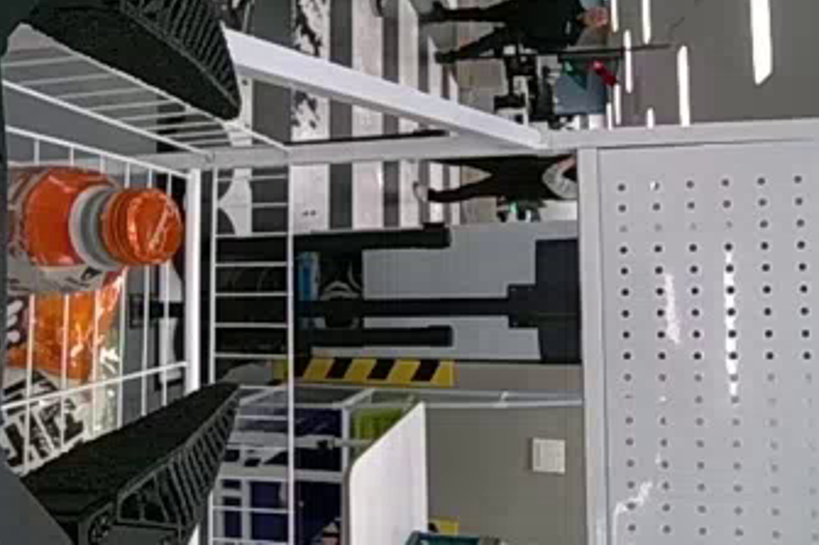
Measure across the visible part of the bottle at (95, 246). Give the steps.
Physical size ≈ 5.9 cm
Opposite edges: (95, 172), (95, 289)
Apparent size = 289 − 172 = 117 px
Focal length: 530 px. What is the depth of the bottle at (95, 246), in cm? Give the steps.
Distance = focal length × physical size ÷ apparent size = 530 × 5.9 ÷ 117 = 26.7 cm
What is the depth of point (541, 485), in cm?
204.9
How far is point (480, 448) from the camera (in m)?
2.11
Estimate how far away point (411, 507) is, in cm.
152.0
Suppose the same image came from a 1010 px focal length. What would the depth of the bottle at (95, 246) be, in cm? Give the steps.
Distance = focal length × physical size ÷ apparent size = 1010 × 5.9 ÷ 117 = 50.9 cm
